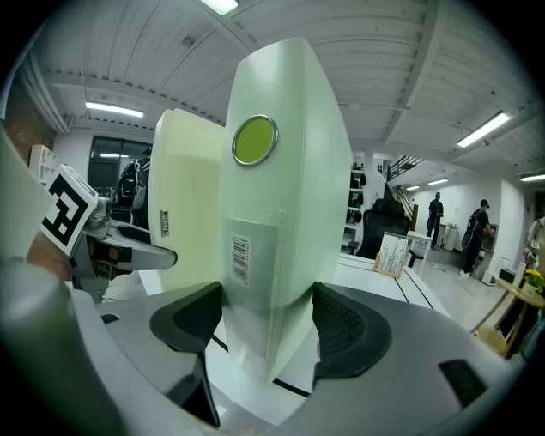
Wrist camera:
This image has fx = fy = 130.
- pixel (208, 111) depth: 2.18m.
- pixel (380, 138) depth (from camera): 2.42m.
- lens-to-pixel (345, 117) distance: 2.09m.
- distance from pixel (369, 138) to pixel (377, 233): 2.99m.
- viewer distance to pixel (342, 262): 0.46m.
